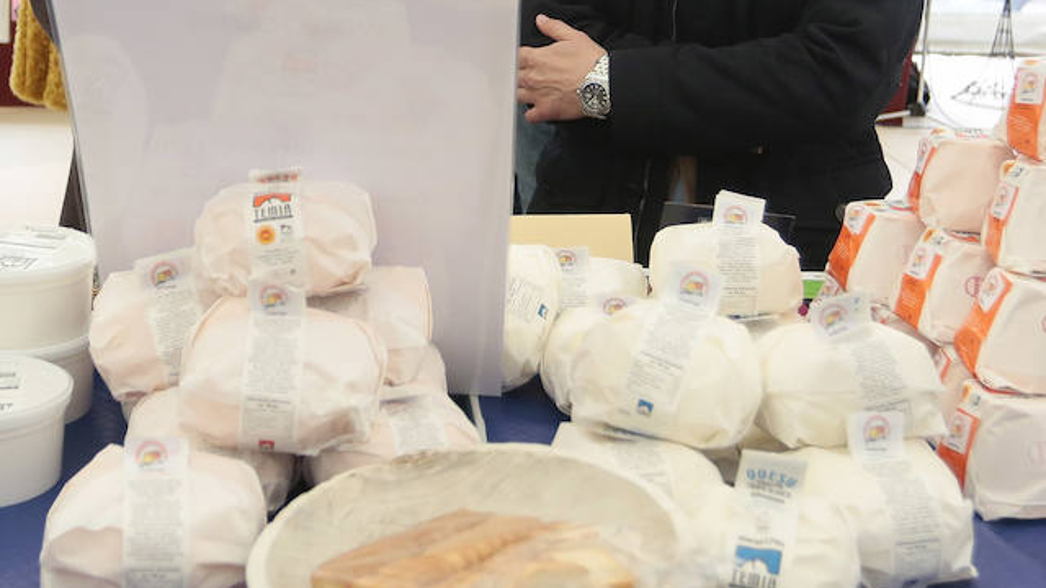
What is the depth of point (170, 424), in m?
1.120
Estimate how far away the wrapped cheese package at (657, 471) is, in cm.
111.1
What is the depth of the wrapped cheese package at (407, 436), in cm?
114.3
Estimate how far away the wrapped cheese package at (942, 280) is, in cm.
142.2
